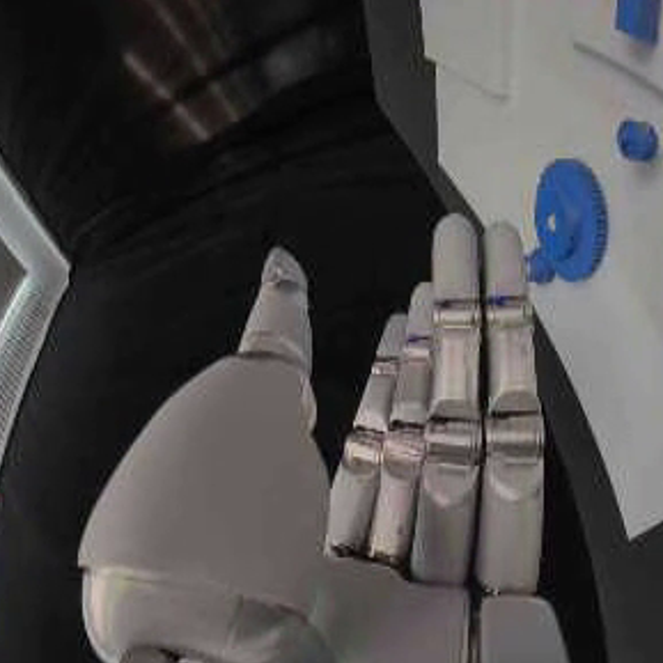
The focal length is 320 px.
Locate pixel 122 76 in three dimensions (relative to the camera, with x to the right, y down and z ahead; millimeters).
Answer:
(-793, -842, 932)

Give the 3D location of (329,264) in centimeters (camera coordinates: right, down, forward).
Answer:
(-0.7, -15.4, 90.3)

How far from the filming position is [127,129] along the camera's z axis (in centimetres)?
109.5

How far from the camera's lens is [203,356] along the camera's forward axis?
2.900ft

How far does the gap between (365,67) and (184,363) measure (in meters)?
1.016

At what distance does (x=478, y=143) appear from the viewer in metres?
0.230

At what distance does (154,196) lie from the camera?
4.306 ft

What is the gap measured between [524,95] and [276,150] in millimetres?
1174

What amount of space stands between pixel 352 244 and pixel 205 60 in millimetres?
784

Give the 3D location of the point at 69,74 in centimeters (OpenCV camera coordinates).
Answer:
(-103.5, -89.8, 86.0)

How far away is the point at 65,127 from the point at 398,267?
1.541 meters

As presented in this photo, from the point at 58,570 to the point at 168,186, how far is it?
136.9cm

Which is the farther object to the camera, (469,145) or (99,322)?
(99,322)

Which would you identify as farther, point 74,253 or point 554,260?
point 74,253

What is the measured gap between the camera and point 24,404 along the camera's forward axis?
3.779 feet

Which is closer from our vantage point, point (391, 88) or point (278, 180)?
point (391, 88)

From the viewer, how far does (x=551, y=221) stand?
0.151 meters

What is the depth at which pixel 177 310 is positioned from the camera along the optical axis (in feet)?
3.330

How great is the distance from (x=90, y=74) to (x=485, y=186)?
147.8 cm

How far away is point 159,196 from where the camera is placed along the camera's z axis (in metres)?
1.310

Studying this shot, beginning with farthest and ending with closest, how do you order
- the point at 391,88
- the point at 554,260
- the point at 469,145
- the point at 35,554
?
the point at 35,554, the point at 391,88, the point at 469,145, the point at 554,260

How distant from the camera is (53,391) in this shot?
1096 mm

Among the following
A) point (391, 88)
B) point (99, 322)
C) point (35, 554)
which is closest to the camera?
point (391, 88)
